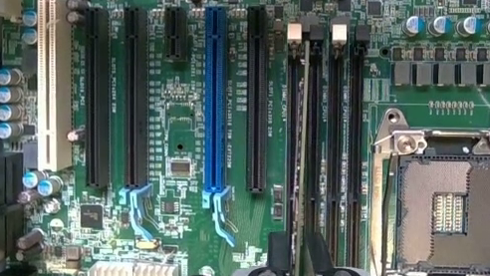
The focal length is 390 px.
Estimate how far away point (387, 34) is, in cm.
19.4
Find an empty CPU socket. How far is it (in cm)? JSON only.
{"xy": [448, 209], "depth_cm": 19.3}
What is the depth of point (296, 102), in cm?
19.6
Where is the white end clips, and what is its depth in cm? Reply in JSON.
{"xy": [295, 31], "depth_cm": 17.8}
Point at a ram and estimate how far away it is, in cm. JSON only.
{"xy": [299, 153], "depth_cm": 19.5}
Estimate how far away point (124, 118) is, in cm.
20.1
